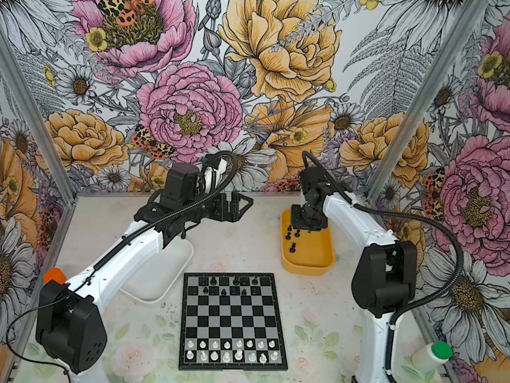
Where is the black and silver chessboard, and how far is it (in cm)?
(229, 321), 89.4 cm
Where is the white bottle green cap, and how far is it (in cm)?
(431, 357), 76.6 cm
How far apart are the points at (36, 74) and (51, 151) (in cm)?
25.7
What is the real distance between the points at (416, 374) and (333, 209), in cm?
50.9
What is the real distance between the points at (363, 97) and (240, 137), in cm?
40.2
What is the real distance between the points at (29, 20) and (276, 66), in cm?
67.4
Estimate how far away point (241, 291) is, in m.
0.953
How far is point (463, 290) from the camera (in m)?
0.838
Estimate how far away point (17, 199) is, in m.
0.945
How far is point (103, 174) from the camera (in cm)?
122.3
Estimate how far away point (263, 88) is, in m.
0.968
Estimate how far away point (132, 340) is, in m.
0.879
